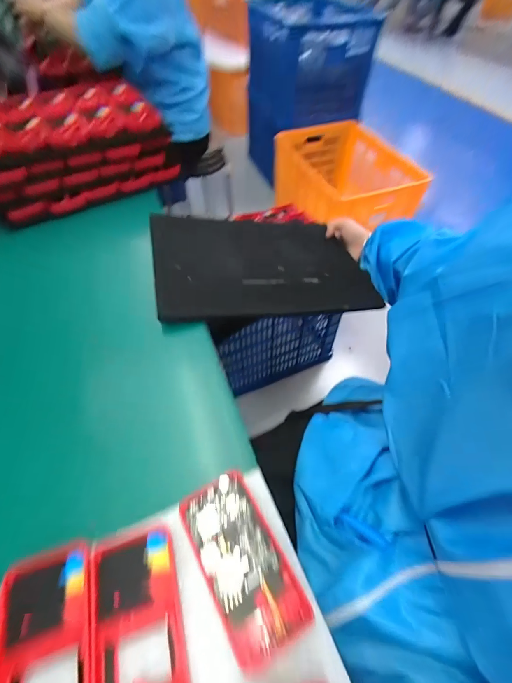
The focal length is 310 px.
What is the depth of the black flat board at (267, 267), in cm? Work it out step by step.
Opposite edges: (155, 289), (369, 275)
Real size ≈ 36.1 cm
Apparent size = sqrt((369 - 155)^2 + (289 - 275)^2) = 214 px
Distance from the camera = focal length * real size / apparent size = 310 * 36.1 / 214 = 52.3 cm
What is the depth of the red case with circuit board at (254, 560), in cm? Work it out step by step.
Opposite edges: (208, 483), (281, 649)
Real size ≈ 14.7 cm
Apparent size = sqrt((281 - 208)^2 + (649 - 483)^2) = 181 px
Distance from the camera = focal length * real size / apparent size = 310 * 14.7 / 181 = 25.2 cm
